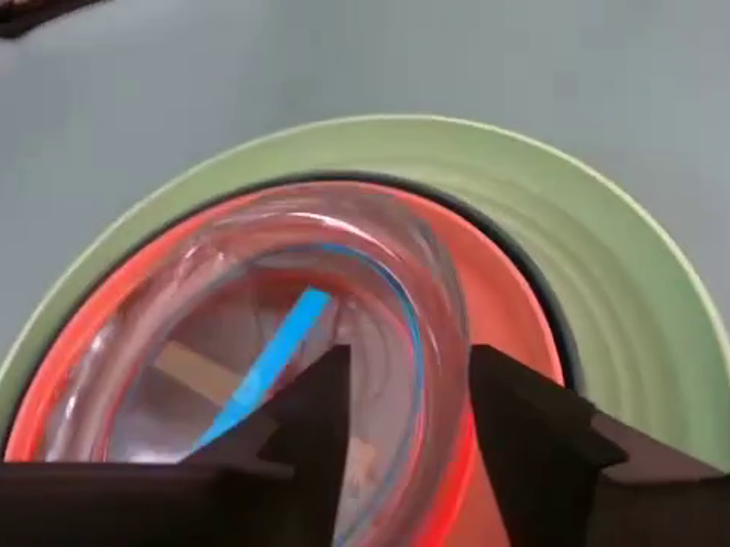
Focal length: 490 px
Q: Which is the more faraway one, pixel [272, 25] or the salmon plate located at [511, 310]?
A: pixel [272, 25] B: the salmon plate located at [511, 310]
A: A
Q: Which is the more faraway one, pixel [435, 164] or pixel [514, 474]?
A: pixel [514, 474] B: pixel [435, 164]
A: B
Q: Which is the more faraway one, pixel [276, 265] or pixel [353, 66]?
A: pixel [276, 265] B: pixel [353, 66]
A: B
